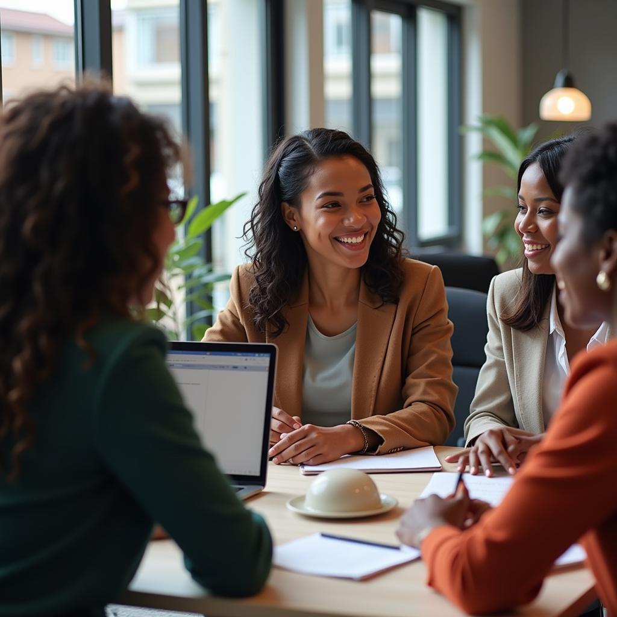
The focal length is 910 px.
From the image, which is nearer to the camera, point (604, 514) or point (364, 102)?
point (604, 514)

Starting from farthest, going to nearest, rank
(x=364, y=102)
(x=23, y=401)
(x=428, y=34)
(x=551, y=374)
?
1. (x=428, y=34)
2. (x=364, y=102)
3. (x=551, y=374)
4. (x=23, y=401)

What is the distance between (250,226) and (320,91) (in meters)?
2.28

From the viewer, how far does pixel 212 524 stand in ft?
3.37

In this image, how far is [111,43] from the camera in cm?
337

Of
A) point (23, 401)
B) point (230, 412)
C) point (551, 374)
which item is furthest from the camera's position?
point (551, 374)

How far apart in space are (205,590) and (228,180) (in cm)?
390

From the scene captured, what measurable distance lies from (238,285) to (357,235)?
325mm

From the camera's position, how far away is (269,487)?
165cm

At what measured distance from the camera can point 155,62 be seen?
21.0 ft

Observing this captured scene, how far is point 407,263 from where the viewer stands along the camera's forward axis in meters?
2.24

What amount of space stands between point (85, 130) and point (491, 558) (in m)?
0.67

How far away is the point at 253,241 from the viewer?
242 cm

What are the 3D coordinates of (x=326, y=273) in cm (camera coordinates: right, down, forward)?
(4, -9, 227)

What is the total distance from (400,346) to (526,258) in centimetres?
36

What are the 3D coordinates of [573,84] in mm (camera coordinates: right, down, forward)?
(1587, -1341, 5430)

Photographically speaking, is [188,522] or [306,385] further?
[306,385]

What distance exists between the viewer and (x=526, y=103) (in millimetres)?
7043

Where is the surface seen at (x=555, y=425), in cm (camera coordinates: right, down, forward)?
(28, 13, 104)

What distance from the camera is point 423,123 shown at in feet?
21.3

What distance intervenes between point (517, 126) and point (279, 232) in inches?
204

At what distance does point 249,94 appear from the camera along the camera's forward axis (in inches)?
177

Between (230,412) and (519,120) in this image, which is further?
(519,120)
